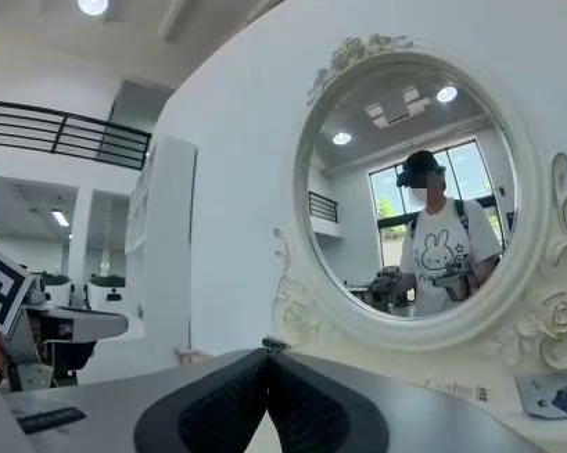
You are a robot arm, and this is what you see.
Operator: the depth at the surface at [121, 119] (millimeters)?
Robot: About 3438 mm
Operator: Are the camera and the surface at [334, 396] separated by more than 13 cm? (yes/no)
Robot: No
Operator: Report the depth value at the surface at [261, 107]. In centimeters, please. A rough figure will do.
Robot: About 76 cm
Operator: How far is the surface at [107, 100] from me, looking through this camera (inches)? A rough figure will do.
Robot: About 120 in
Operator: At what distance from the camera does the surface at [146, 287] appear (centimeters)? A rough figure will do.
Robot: About 87 cm
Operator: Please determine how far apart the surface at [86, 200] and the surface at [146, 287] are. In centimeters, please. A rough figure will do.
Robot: About 265 cm
